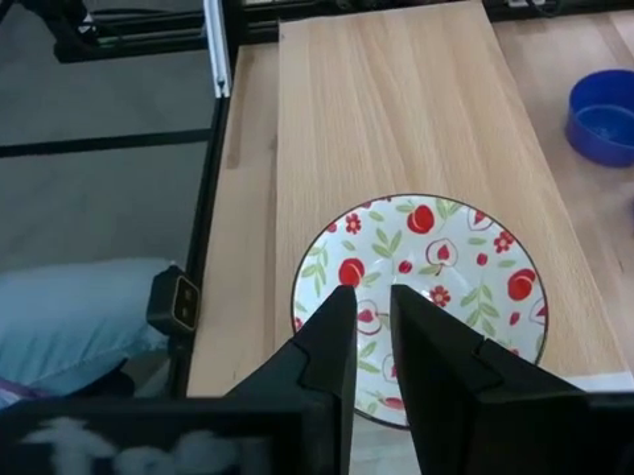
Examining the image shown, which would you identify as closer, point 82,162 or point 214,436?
point 214,436

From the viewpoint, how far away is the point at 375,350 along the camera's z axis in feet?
0.772

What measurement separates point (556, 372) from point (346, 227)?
0.140 meters

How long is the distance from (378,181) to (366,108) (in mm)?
73

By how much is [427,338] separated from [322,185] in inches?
9.54

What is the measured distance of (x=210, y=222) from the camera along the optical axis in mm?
488

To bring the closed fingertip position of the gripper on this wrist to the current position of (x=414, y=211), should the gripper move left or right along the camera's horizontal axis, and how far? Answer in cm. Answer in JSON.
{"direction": "right", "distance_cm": 3.6}

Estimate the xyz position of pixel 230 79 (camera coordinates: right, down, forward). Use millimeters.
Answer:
(-118, -218, 600)

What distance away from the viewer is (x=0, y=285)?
690mm

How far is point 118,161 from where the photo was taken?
65.67 inches

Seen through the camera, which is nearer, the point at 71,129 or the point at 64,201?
the point at 64,201

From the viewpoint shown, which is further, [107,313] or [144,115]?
[144,115]

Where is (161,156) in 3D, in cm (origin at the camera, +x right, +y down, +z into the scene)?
(-58.1, -30.6, 165.4)

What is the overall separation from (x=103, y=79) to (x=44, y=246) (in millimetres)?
834

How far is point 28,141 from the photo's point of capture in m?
1.792

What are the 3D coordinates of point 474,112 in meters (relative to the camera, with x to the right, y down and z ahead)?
(0.123, -0.097, 0.327)

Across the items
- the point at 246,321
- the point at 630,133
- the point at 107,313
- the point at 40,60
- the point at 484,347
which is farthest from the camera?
the point at 40,60

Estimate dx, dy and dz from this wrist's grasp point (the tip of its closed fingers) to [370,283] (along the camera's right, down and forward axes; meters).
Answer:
(0.014, 0.008, 0.142)

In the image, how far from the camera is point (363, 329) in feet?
0.791

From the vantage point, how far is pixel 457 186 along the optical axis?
295 millimetres

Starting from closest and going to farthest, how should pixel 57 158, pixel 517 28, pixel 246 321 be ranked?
pixel 246 321 → pixel 517 28 → pixel 57 158

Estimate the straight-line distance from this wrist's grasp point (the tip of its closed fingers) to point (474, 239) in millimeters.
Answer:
136

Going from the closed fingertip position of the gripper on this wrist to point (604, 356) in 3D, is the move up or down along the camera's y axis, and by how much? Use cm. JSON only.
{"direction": "down", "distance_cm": 4.8}

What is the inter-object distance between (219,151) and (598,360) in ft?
1.489

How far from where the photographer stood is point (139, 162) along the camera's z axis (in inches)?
64.94

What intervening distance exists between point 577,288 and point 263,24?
22.36 inches

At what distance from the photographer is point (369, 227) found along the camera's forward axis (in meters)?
0.237
